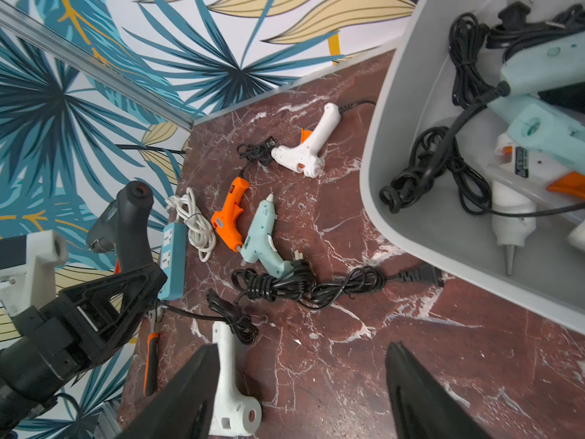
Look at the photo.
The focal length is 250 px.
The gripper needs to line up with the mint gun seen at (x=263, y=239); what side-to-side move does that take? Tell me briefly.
62 mm to the left, more or less.
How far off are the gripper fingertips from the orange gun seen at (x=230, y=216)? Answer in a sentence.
That's about 401 mm.
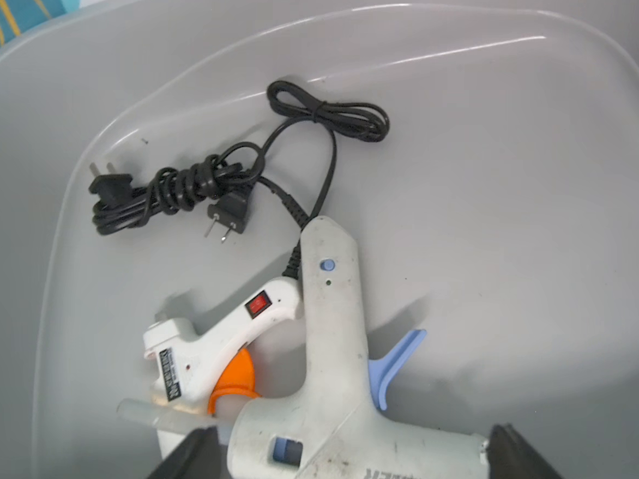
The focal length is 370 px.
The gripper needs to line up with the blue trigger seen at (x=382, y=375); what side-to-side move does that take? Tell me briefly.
16 mm to the right, more or less.
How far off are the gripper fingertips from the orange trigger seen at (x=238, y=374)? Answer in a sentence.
That's about 153 mm.
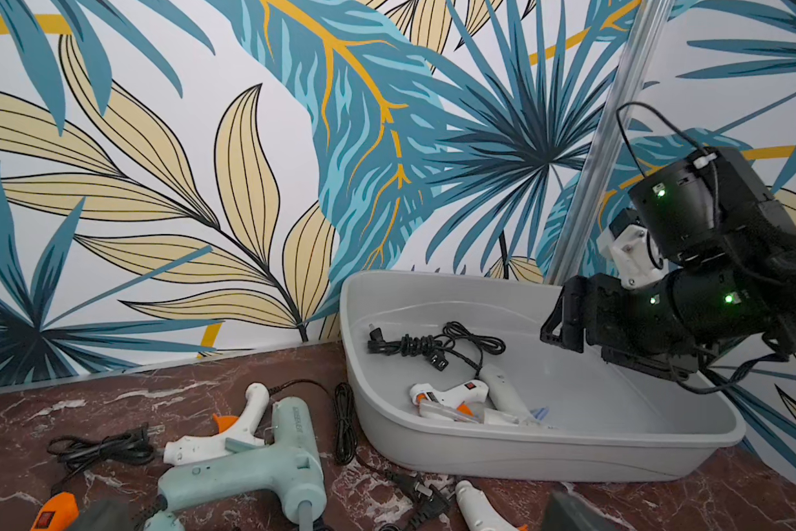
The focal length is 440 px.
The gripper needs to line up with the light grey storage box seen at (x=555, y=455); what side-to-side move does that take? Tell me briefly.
232 mm to the right, more or less.
